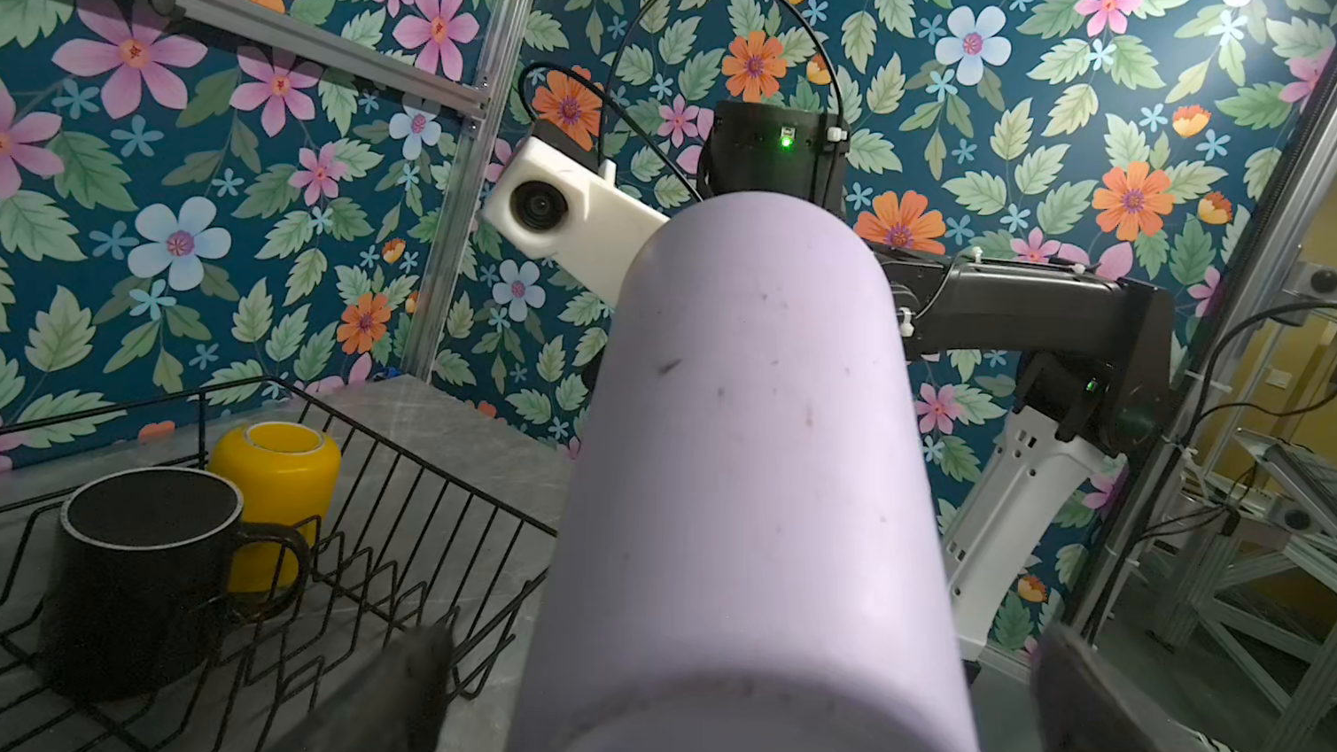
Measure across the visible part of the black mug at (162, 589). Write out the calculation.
True size ≈ 12.3 cm
Edges: (91, 482), (207, 657)
Apparent size = √((207 − 91)² + (657 − 482)²) = 210 px
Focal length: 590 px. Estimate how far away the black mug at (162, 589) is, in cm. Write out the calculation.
Distance from the camera = focal length × true size / apparent size = 590 × 12.3 / 210 = 34.6 cm
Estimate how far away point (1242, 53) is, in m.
0.687
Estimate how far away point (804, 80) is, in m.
0.795
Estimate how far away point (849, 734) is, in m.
0.069
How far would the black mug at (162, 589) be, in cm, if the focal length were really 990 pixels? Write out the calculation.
Distance from the camera = focal length × true size / apparent size = 990 × 12.3 / 210 = 58.0 cm
